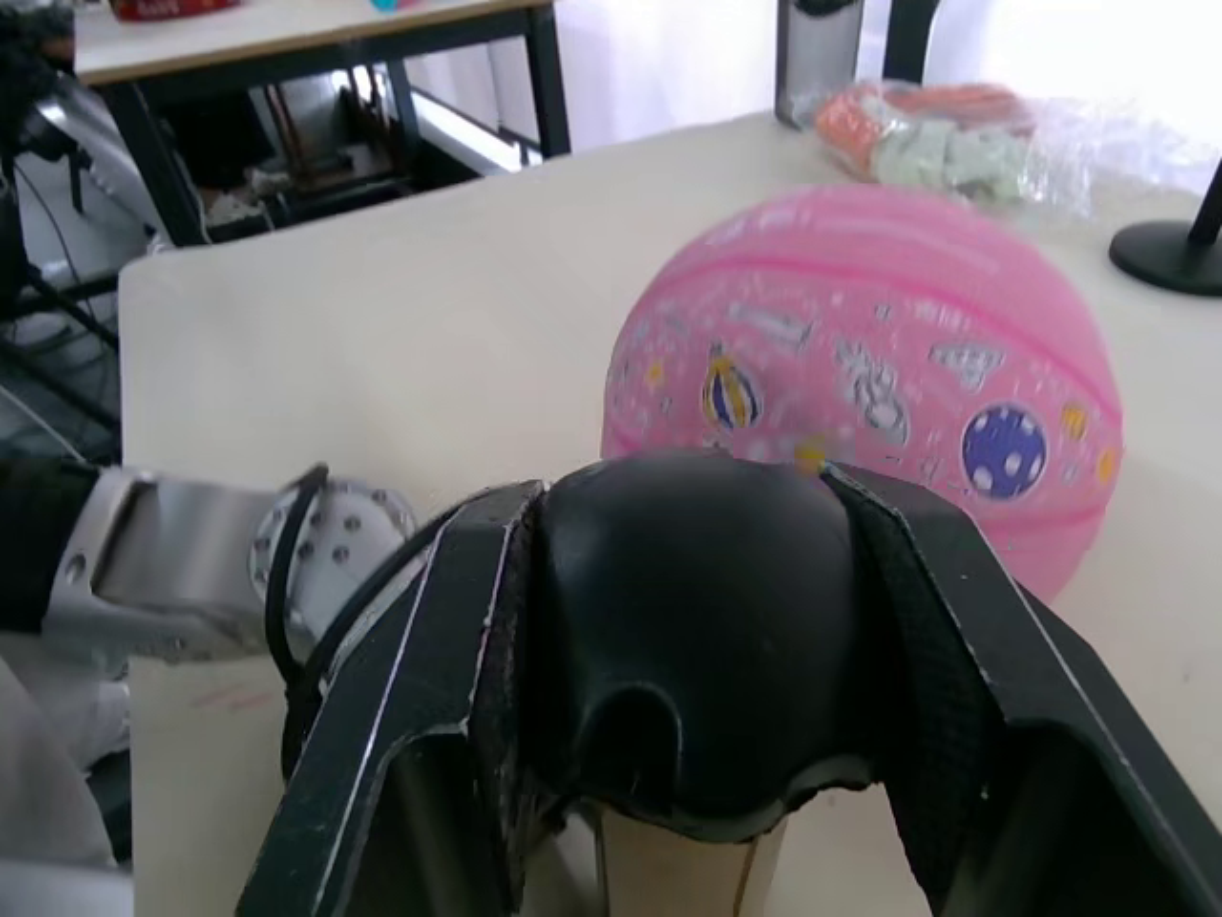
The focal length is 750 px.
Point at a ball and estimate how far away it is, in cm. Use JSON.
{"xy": [867, 325], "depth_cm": 21.8}
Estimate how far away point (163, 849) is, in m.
0.261
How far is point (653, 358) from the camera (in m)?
0.256
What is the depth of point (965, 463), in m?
0.214
